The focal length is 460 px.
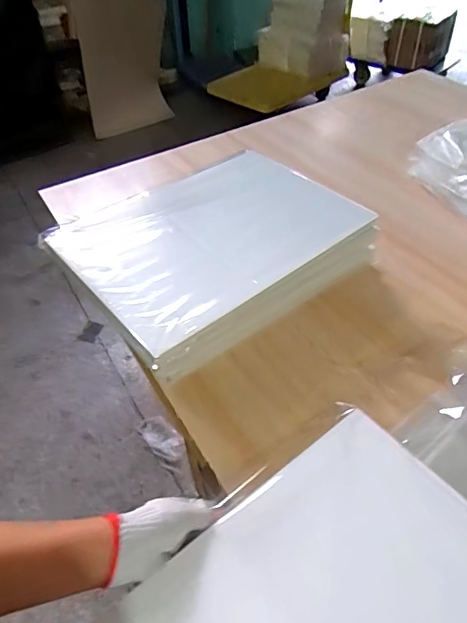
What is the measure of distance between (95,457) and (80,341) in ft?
1.60

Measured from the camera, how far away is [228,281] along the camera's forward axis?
636 millimetres

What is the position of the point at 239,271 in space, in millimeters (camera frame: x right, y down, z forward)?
(8, -56, 646)

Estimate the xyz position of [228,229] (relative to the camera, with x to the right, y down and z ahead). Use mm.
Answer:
(-8, -125, 705)

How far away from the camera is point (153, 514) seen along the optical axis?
45.1cm

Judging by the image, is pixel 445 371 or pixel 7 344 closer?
pixel 445 371

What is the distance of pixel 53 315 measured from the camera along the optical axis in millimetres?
1952

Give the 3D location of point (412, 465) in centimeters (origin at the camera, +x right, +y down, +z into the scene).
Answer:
(20.7, 17.8, 53.4)

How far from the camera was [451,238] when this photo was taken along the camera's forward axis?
87.7 cm

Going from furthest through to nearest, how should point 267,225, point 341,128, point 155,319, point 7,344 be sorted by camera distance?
point 7,344 > point 341,128 > point 267,225 > point 155,319

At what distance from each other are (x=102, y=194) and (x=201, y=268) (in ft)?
1.89

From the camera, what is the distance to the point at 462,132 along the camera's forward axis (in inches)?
37.25

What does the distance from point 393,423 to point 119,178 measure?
849mm

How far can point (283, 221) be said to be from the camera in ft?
2.37

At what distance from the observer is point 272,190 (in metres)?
0.78

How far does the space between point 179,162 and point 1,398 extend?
1093mm

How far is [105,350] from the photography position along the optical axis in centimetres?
180.1

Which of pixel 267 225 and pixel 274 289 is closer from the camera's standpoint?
pixel 274 289

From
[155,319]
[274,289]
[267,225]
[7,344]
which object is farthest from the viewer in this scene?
[7,344]

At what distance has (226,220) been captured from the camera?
0.72m

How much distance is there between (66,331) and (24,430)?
45.5cm

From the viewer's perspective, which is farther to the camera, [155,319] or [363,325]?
[363,325]

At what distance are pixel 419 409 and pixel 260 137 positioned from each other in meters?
0.81
